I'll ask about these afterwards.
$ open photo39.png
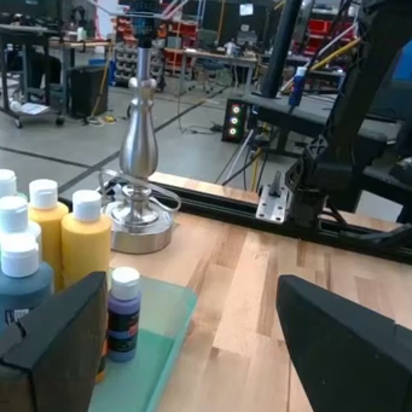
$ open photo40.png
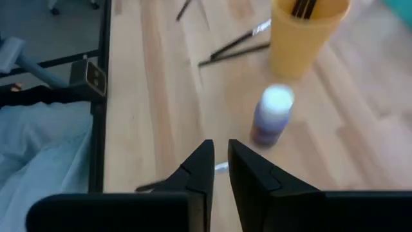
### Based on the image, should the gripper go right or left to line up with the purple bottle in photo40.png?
right

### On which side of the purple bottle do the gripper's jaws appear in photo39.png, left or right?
right

